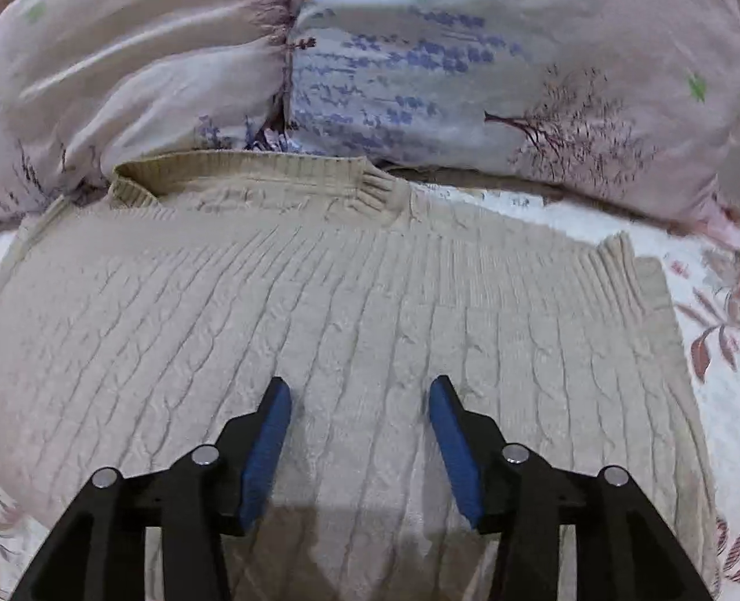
Q1. For this image, determine the depth of the spot at pixel (215, 492).
Options: 6.5 centimetres | 13.9 centimetres
A1. 6.5 centimetres

Q2. How far is it from the spot at pixel (359, 594) over to the spot at pixel (215, 492)?
Options: 3.3 centimetres | 1.4 centimetres | 5.1 centimetres | 2.2 centimetres
A2. 5.1 centimetres

Q3. distance camera the spot at pixel (447, 494)
Options: 14.9 centimetres | 9.3 centimetres
A3. 9.3 centimetres

Q4. For this image, determine the depth of the spot at pixel (359, 594).
Options: 11.4 centimetres | 3.0 centimetres | 4.7 centimetres | 7.3 centimetres
A4. 7.3 centimetres

Q5. Estimate the camera's range to the spot at pixel (653, 369).
Options: 12.1 centimetres | 26.3 centimetres | 5.5 centimetres
A5. 12.1 centimetres

Q6. Estimate how far the spot at pixel (447, 494) lies from the spot at pixel (449, 444) in the physical scene.
A6. 1.8 centimetres

Q7. Which has the larger depth value, the spot at pixel (449, 444) or the spot at pixel (337, 334)?
Options: the spot at pixel (337, 334) | the spot at pixel (449, 444)
A7. the spot at pixel (337, 334)

Q8. Give the depth of the spot at pixel (208, 477) relative to the camera.
Options: 6.6 centimetres | 2.9 centimetres | 1.9 centimetres | 4.4 centimetres
A8. 6.6 centimetres

